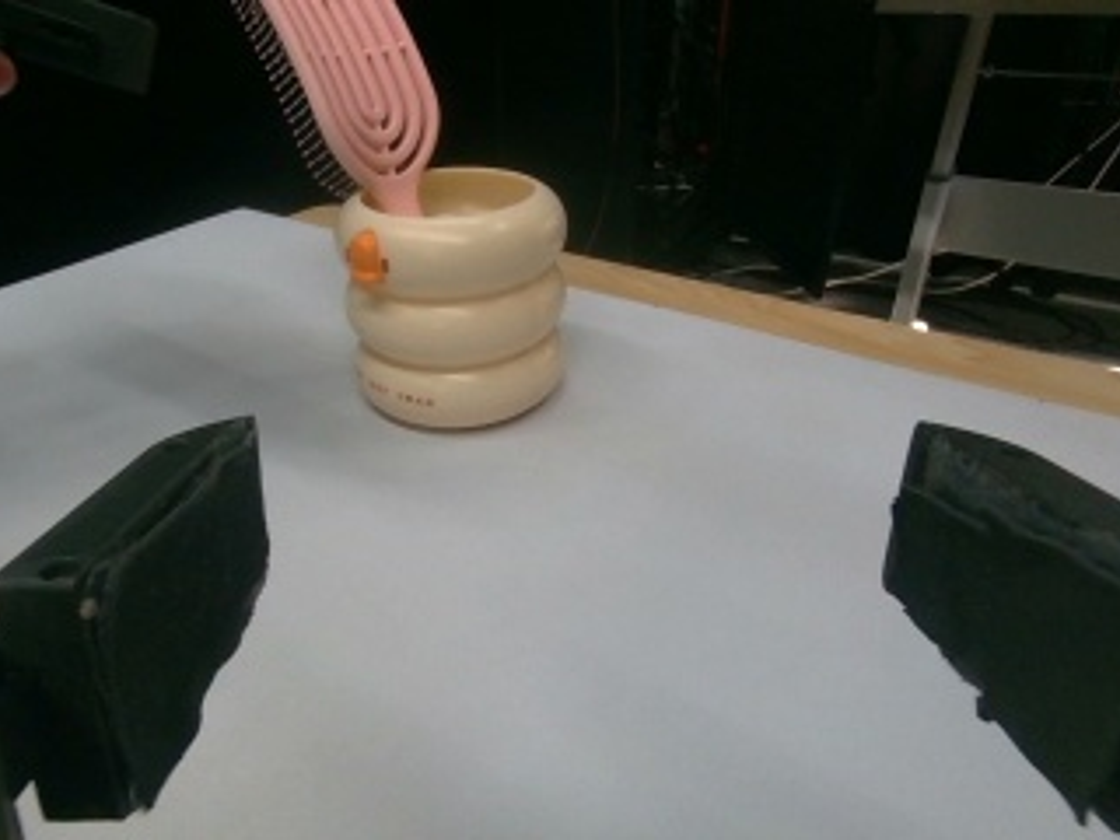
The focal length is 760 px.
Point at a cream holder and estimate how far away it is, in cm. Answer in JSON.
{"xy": [456, 292], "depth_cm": 31.0}
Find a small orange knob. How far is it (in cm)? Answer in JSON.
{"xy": [362, 253], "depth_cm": 30.5}
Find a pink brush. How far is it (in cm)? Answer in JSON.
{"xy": [337, 50], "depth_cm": 31.9}
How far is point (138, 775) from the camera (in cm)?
6.4
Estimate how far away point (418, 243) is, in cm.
30.0
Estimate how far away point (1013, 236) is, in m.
1.463
